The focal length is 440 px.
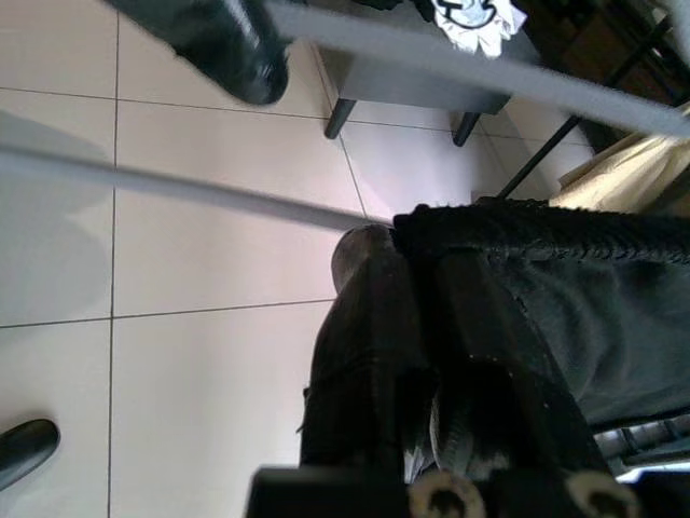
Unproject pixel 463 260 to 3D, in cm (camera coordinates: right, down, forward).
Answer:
(2.0, 0.2, 7.2)

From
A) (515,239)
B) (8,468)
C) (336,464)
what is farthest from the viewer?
(8,468)

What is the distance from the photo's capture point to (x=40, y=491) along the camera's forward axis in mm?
599

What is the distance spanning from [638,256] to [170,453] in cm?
72.3

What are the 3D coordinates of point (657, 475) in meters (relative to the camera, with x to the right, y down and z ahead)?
(0.042, 0.030, 0.056)

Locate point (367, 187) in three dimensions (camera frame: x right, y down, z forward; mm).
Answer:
(62, -162, 1086)

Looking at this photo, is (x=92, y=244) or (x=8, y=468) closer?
(x=8, y=468)

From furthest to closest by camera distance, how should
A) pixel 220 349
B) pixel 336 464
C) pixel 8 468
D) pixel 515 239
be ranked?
pixel 220 349 > pixel 8 468 > pixel 515 239 > pixel 336 464

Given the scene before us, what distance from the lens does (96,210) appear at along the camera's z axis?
0.854m

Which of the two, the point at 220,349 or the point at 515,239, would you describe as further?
the point at 220,349

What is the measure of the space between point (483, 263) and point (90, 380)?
2.590ft

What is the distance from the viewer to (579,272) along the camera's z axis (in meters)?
0.100

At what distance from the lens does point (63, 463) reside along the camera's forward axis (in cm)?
62.3

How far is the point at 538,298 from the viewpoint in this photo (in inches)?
3.74

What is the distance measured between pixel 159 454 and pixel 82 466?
0.108 m

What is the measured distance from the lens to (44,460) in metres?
0.619

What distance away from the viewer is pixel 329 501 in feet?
0.161

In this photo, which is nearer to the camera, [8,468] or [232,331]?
[8,468]

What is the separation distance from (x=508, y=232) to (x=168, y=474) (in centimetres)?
71.6

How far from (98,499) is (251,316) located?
1.188ft

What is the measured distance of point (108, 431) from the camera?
65.9 centimetres

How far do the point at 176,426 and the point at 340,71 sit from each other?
807 mm

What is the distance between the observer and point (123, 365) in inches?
28.01
